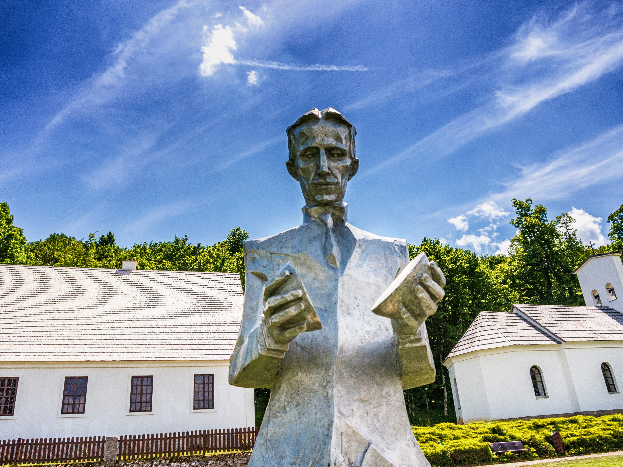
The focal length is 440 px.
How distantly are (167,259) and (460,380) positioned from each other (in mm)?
35747

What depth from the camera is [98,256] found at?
174ft

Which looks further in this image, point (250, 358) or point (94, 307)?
point (94, 307)

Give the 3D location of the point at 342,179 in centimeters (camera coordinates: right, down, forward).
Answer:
(22, -39, 314)

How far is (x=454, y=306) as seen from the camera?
37.0 metres

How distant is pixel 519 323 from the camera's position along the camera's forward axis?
26133 mm

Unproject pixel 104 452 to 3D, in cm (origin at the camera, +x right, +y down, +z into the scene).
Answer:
(-824, 874, 1765)

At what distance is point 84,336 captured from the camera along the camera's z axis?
72.4 ft

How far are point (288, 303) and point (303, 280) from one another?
2.39 feet

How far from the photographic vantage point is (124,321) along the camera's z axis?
924 inches

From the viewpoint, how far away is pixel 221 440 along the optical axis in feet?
62.3

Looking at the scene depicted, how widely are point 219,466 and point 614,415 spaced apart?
1666 cm

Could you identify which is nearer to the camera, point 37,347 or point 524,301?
point 37,347

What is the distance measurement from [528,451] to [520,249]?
29.4 metres

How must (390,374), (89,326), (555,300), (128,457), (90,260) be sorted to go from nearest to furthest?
(390,374)
(128,457)
(89,326)
(555,300)
(90,260)

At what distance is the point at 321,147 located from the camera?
3.07m

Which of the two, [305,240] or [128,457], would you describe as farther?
[128,457]

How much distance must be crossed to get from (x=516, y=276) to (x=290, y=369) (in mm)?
42966

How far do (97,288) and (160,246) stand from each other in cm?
2813

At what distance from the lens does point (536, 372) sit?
24164 mm

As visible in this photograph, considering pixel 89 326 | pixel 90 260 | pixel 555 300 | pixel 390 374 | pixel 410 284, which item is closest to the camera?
pixel 410 284

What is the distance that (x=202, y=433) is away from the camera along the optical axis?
19.3 meters

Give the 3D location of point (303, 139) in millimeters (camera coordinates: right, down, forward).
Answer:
(-56, -664, 3117)
